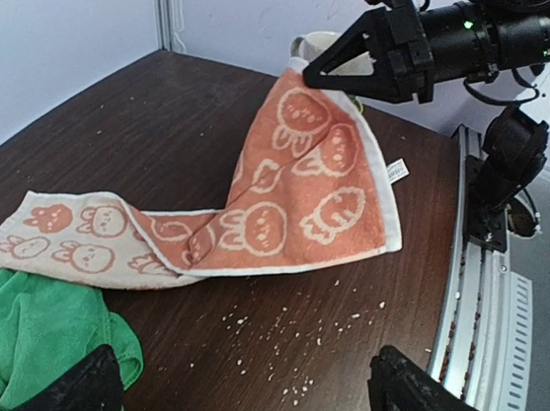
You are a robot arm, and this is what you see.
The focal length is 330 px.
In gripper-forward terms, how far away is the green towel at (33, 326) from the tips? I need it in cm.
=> Approximately 9.0 cm.
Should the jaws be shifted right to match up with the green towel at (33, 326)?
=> no
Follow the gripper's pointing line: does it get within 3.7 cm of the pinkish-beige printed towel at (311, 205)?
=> no
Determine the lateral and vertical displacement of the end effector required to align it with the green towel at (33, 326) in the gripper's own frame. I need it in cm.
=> The gripper should go 17.1 cm left and 10.0 cm down.
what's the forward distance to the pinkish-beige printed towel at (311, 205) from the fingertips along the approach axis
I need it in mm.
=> Close to 170 mm.
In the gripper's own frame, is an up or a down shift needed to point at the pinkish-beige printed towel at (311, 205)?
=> Shift down.
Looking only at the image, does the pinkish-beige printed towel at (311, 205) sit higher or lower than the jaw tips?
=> The pinkish-beige printed towel at (311, 205) is higher in the image.
